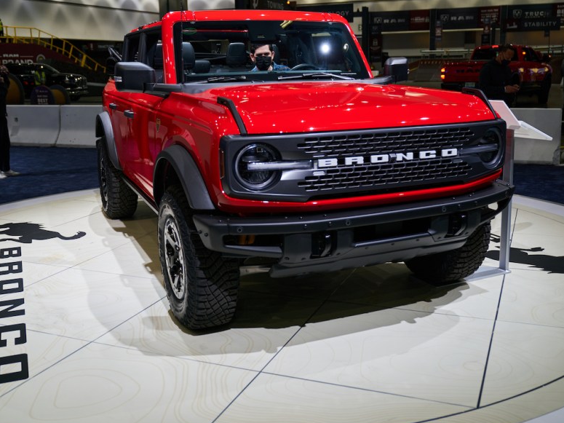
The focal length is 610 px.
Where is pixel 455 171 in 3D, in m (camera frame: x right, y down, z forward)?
(0.95, -0.22, 3.35)

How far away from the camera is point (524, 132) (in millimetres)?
4346

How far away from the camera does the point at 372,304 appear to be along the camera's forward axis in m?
3.88

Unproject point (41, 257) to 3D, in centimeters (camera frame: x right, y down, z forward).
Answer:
(-198, 38, 503)

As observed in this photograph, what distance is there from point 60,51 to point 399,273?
94.2 ft

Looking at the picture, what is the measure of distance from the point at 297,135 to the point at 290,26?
6.31 feet

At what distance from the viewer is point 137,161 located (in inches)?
183

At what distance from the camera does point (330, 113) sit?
3.08 metres

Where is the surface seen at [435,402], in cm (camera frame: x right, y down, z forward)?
(68, 85, 273)

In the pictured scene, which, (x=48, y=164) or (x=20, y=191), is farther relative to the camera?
(x=48, y=164)

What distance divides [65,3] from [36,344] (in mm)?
33545

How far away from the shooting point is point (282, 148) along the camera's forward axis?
292cm

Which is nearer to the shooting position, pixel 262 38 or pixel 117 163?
pixel 262 38

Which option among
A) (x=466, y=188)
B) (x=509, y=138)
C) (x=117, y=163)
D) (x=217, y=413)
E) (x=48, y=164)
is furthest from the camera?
(x=48, y=164)

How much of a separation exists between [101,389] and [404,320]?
1757 mm

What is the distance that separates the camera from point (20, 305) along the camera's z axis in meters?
3.98

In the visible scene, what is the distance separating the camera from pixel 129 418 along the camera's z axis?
264cm

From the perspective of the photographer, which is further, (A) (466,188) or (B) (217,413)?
(A) (466,188)

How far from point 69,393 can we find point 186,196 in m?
1.10

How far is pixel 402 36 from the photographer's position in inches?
1410

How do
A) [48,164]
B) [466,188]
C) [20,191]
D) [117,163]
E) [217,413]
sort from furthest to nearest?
[48,164] > [20,191] > [117,163] > [466,188] > [217,413]

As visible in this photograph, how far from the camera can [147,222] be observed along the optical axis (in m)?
6.11

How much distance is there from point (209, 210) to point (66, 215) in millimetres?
4017
